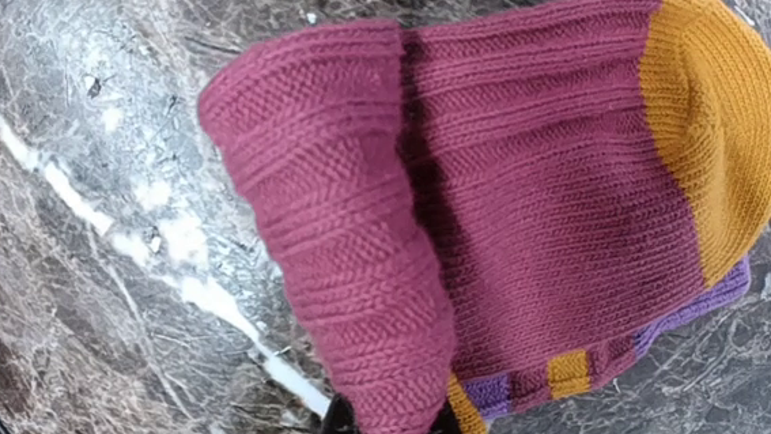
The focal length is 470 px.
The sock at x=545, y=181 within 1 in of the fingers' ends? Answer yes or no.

No

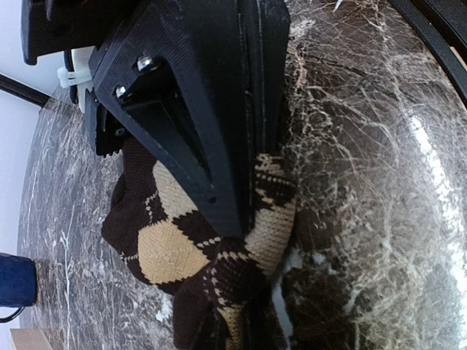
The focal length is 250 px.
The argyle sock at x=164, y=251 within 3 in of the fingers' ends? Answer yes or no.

Yes

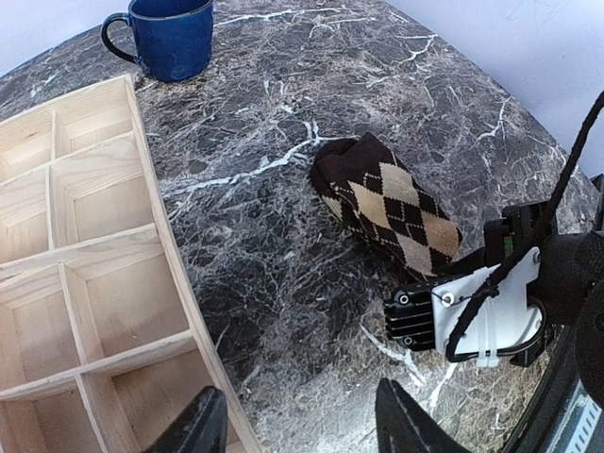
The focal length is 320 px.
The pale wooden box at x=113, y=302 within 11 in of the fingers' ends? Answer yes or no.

Yes

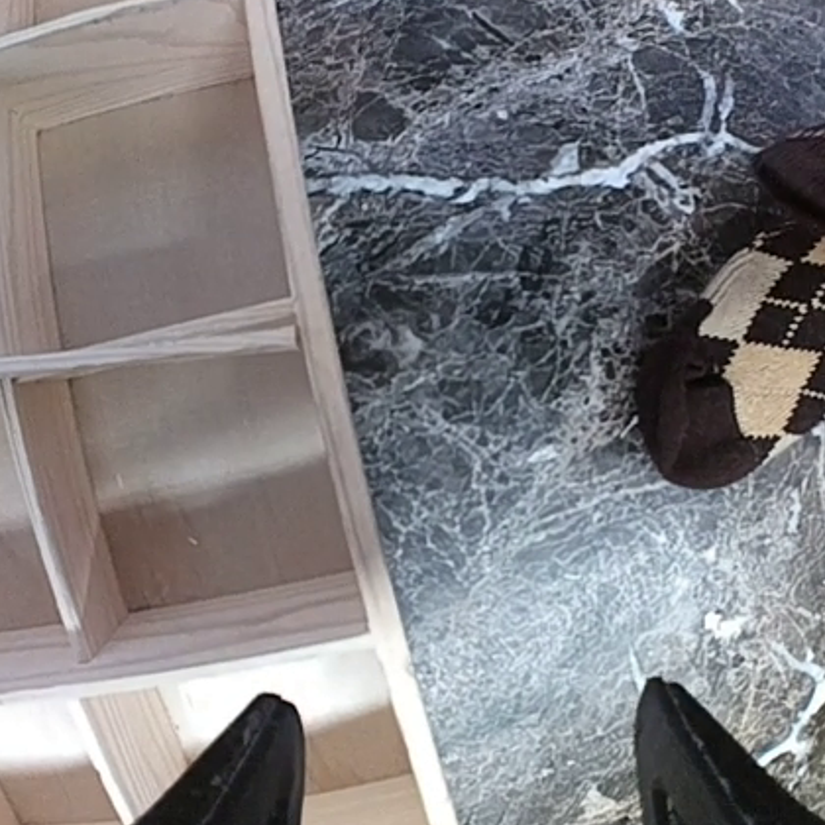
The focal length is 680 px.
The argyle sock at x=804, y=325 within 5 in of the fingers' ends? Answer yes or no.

No

